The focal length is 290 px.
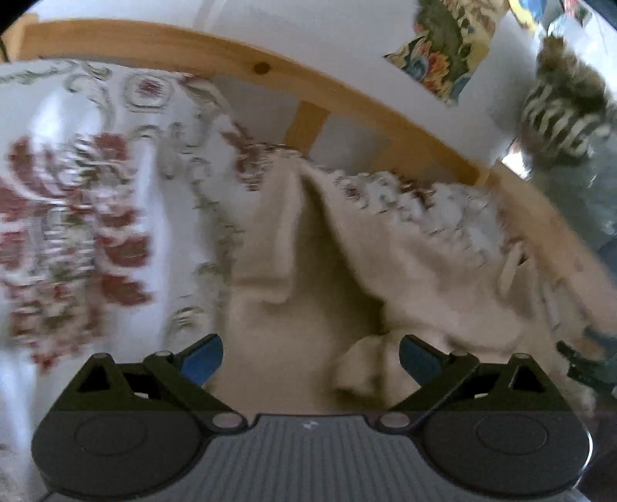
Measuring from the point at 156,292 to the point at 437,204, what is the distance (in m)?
0.481

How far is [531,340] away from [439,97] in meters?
0.522

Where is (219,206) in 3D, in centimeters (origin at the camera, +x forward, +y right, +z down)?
(28.4, -9.5, -6.4)

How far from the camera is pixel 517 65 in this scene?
0.465 meters

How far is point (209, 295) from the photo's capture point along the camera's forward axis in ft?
0.727

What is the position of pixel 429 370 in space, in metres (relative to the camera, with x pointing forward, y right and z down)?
(0.106, 0.049, 0.042)

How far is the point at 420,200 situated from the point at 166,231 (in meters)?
0.430

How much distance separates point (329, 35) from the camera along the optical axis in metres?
0.358

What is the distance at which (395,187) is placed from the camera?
49.0 cm

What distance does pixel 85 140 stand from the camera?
0.162m

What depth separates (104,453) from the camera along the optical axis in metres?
0.038

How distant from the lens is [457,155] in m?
0.557

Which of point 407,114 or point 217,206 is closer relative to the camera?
point 217,206

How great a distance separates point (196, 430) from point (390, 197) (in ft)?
1.530

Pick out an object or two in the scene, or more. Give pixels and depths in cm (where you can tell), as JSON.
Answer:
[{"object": "wooden bed frame rail", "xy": [232, 57], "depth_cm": 29.9}, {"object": "beige garment", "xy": [309, 271]}, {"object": "white bedspread", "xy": [78, 194], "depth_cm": 15.2}, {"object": "floral pillow", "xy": [444, 45], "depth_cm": 41.1}]

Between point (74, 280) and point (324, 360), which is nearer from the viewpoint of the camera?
point (74, 280)

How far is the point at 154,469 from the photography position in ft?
0.126

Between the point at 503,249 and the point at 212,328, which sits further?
the point at 503,249
